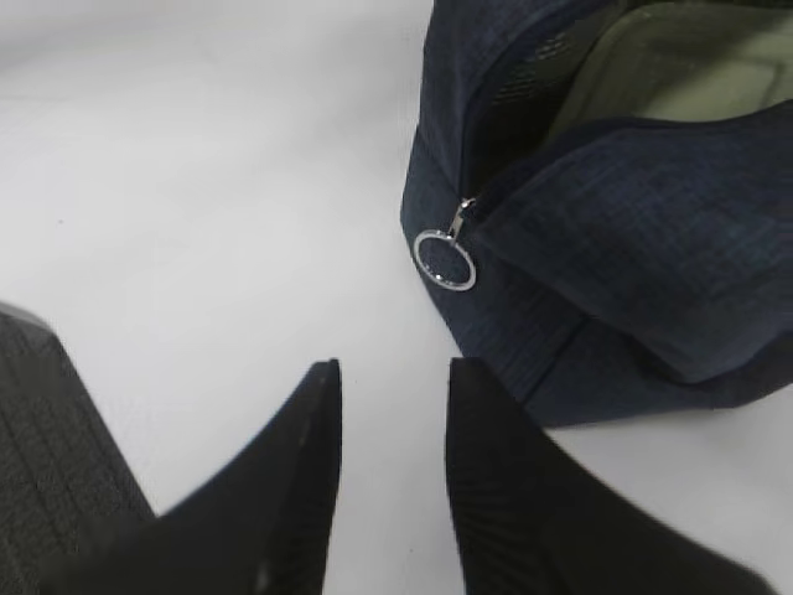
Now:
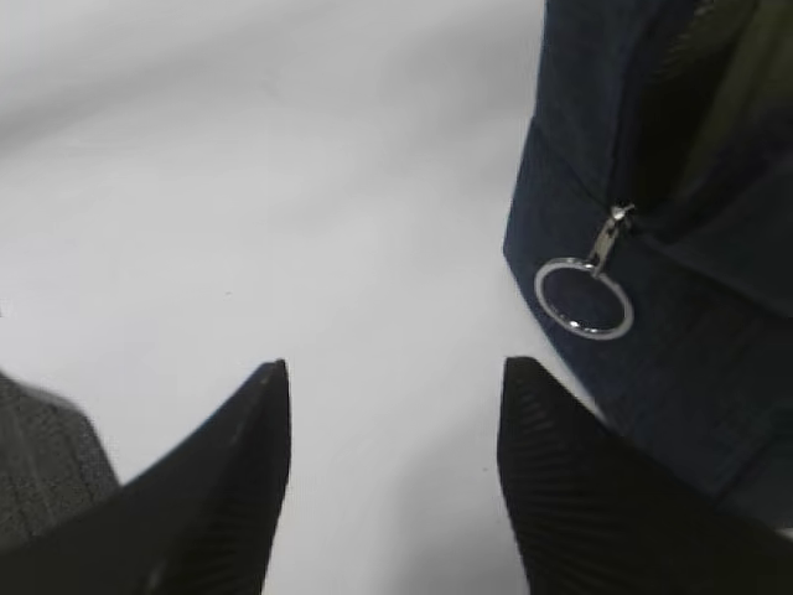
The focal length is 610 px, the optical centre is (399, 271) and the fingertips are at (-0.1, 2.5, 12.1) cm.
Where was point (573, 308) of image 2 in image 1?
[439, 266]
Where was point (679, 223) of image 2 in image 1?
[490, 225]
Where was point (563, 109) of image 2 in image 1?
[433, 126]
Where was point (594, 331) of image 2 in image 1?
[451, 283]
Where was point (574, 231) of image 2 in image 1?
[442, 210]
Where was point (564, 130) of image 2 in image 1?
[435, 140]
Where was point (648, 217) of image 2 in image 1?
[485, 214]
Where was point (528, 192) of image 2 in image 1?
[415, 180]
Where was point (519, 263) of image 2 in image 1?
[409, 231]
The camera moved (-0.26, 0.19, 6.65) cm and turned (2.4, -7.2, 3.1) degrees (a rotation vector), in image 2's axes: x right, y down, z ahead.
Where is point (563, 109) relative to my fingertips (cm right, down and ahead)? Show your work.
Same point in image 1: (433, 126)
Lens distortion: small
With the camera's turn undone = (433, 126) rotated by (-2.4, 7.2, -3.1) degrees = (503, 147)
Disparity in x = 503 - 563 = -60 px
Pixels from centre = 503 - 399 = 104 px
Depth = (focal length * move right - pixels from centre * move ahead) / disparity = (610 * (-0.26) - 104 * 6.65) / (-60) = (-158.6 - 691.6) / (-60) = -850.2 / (-60) = 14.2 cm
Right of the camera = (x - centre x) * depth / focal length = (563 - 399) * 14.2 / 610 = 3.8 cm
Down from the camera = (y - centre y) * depth / focal length = (109 - 271) * 14.2 / 610 = -3.8 cm
Offset = (right, down, depth) - fingertips = (3.8, -3.8, 14.2) - (-0.1, 2.5, 12.1) = (3.9, -6.3, 2.1) cm
Would closing now pinch that exact spot? no
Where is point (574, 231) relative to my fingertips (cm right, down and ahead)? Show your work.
Same point in image 1: (442, 210)
Lens distortion: small
With the camera's turn undone = (442, 210) rotated by (-2.4, 7.2, -3.1) degrees = (517, 231)
Disparity in x = 517 - 574 = -57 px
Pixels from centre = 517 - 399 = 118 px
Depth = (focal length * move right - pixels from centre * move ahead) / disparity = (610 * (-0.26) - 118 * 6.65) / (-57) = (-158.6 - 784.7) / (-57) = -943.3 / (-57) = 16.5 cm
Right of the camera = (x - centre x) * depth / focal length = (574 - 399) * 16.5 / 610 = 4.7 cm
Down from the camera = (y - centre y) * depth / focal length = (231 - 271) * 16.5 / 610 = -1.1 cm
Offset = (right, down, depth) - fingertips = (4.7, -1.1, 16.5) - (-0.1, 2.5, 12.1) = (4.8, -3.6, 4.4) cm
Would closing now pinch that exact spot? no
